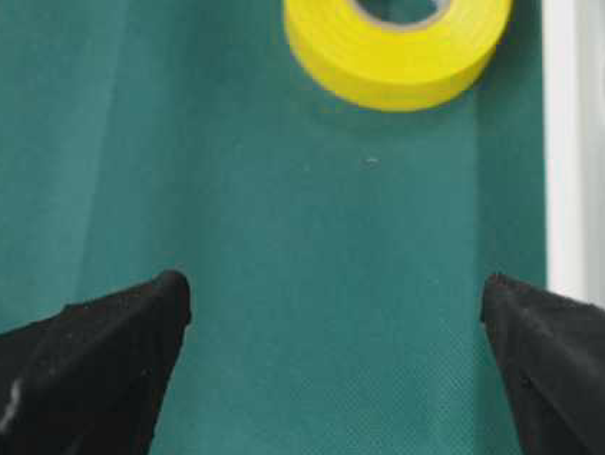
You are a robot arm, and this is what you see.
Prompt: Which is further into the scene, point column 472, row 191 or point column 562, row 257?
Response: Point column 472, row 191.

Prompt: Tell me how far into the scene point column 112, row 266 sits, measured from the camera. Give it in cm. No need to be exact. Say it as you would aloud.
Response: Twenty-nine centimetres.

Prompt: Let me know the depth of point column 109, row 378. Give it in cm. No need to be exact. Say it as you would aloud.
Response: Twelve centimetres.

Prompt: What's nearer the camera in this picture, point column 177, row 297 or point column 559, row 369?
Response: Point column 559, row 369.

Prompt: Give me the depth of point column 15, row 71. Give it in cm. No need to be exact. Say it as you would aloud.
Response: Thirty-one centimetres.

